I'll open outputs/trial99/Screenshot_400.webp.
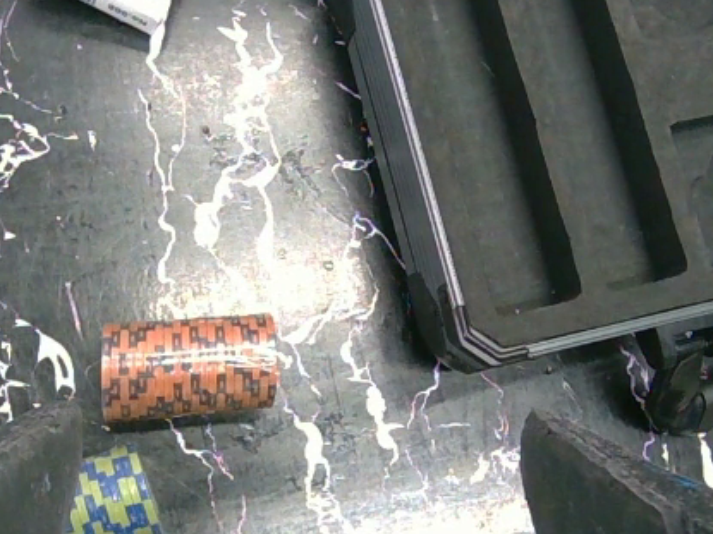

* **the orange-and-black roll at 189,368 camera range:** 11.0 inches
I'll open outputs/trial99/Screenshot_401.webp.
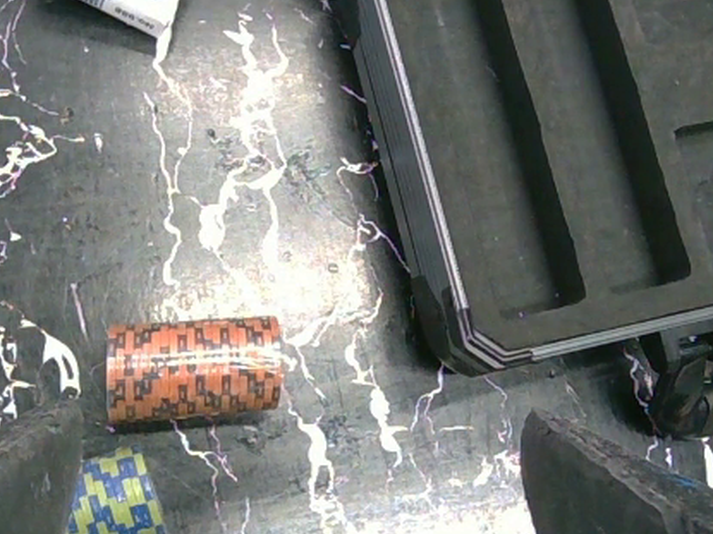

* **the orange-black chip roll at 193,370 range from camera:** 11.0 inches
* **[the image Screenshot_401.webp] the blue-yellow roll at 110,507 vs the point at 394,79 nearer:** the blue-yellow roll at 110,507
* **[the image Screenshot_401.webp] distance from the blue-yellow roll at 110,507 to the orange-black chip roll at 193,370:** 2.3 inches
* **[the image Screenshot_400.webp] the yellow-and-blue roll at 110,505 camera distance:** 10.2 inches
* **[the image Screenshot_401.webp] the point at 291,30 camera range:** 14.5 inches
